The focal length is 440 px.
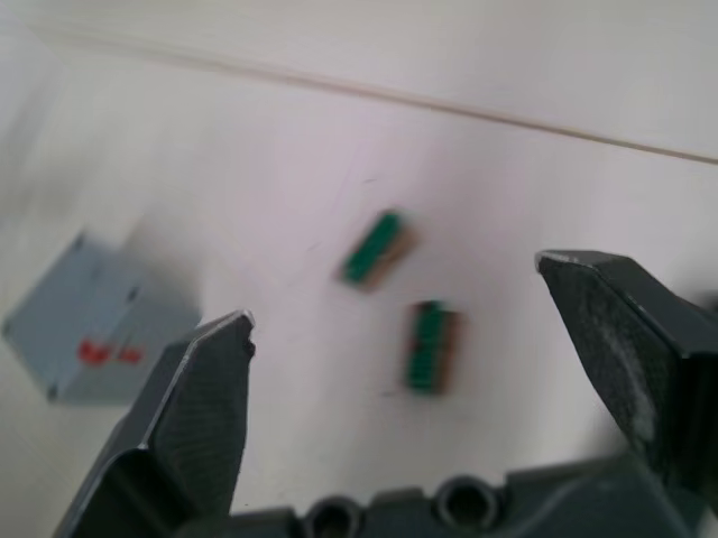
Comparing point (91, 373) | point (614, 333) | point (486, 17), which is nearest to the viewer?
point (614, 333)

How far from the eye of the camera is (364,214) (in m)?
0.25

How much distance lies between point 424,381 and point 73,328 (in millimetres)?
163

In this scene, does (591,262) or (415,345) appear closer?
(591,262)

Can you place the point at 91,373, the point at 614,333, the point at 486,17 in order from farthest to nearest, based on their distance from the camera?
the point at 486,17 → the point at 91,373 → the point at 614,333

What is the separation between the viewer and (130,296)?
0.21 metres

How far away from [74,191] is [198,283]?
0.427 feet

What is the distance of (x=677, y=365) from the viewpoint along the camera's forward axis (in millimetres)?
60

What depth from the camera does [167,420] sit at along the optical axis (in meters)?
0.07

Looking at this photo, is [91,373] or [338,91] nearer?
[91,373]

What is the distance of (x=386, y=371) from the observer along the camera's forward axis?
213 mm

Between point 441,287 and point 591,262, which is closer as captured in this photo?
point 591,262

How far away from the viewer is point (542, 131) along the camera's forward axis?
0.24m

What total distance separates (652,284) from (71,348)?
22.1cm

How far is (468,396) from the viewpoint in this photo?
200 mm

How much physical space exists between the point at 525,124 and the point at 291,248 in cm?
15.0

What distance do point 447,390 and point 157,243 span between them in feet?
0.63

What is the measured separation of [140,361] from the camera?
22.2cm

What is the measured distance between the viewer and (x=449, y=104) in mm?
264

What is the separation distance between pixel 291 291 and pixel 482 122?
5.77 inches

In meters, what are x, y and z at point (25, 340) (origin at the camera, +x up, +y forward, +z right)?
(-0.034, 0.199, -0.153)

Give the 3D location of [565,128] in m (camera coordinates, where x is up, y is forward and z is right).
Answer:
(0.077, 0.243, 0.114)

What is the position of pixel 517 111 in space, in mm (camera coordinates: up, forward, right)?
(89, 253, 91)
